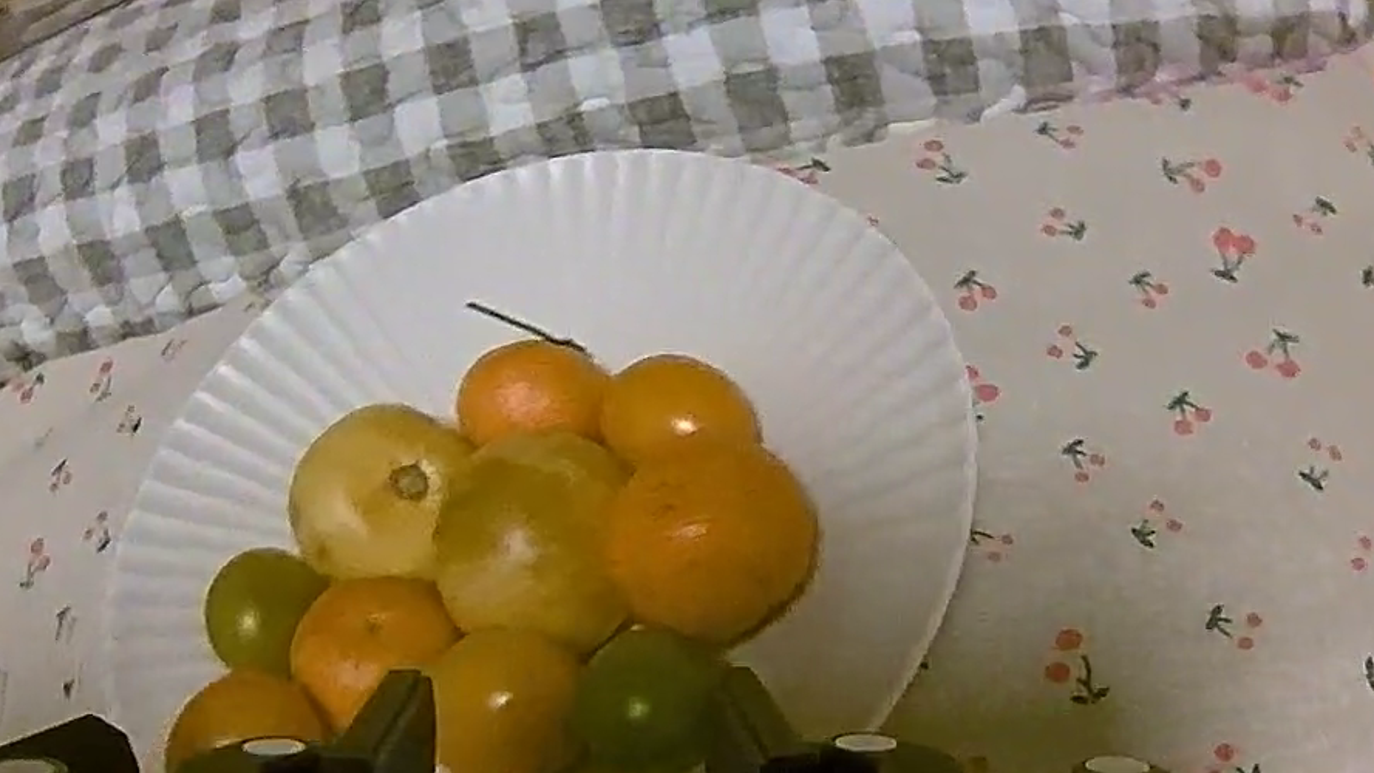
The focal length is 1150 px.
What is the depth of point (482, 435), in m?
0.272
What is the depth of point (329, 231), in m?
0.379
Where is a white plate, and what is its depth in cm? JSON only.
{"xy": [631, 254], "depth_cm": 29.8}
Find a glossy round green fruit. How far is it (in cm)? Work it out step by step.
Location: (648, 687)
Endpoints: (630, 771), (660, 631)
Apparent size = sqrt((660 - 630)**2 + (771 - 631)**2) = 143 px
Real size ~ 2.6 cm
Distance = focal length * real size / apparent size = 1150 * 2.6 / 143 = 20.9 cm
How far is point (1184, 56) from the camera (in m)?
0.305
